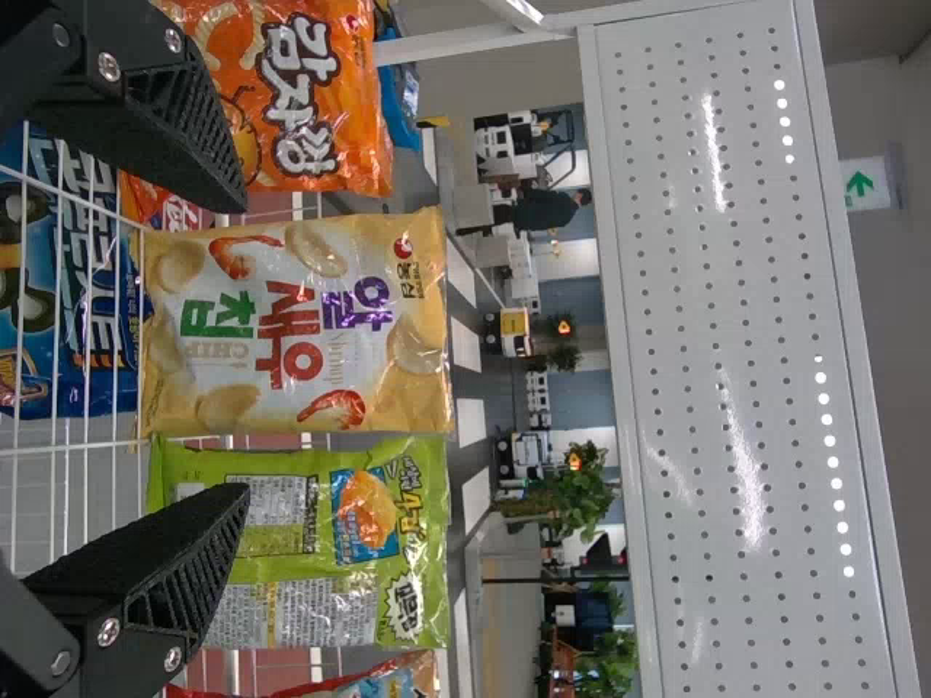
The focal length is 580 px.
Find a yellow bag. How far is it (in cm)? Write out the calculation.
Position in the image: (298, 325)
Edge pixels: (145, 324), (445, 319)
Size in pixels = √((445 - 145)² + (324 - 319)²) = 300 px
True size ≈ 22.1 cm
Distance from the camera = focal length · true size / size in pixels = 580 · 22.1 / 300 = 42.7 cm
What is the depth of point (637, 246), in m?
0.463
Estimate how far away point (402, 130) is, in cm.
173.8
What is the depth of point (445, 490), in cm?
46.9
